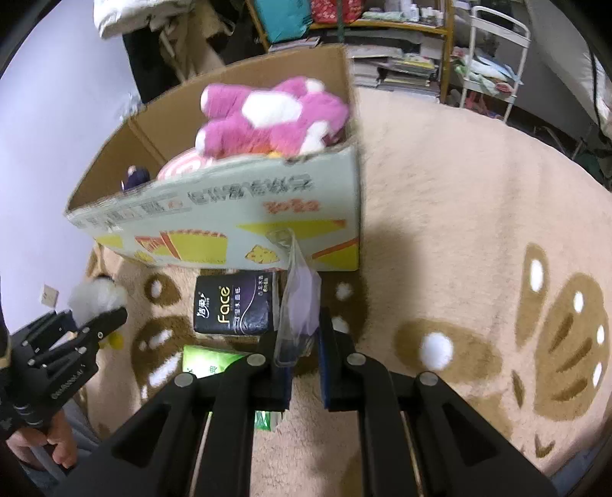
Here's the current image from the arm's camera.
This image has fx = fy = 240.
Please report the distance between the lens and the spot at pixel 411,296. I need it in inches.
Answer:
Roughly 6.4 inches
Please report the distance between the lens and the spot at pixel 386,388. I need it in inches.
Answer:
Roughly 2.4 inches
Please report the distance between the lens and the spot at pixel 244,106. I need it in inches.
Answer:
Roughly 5.9 inches
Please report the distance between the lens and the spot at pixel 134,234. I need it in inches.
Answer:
Roughly 5.7 inches
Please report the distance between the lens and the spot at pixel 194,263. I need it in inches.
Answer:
Roughly 7.6 inches
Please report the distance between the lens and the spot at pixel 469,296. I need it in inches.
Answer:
Roughly 5.9 inches
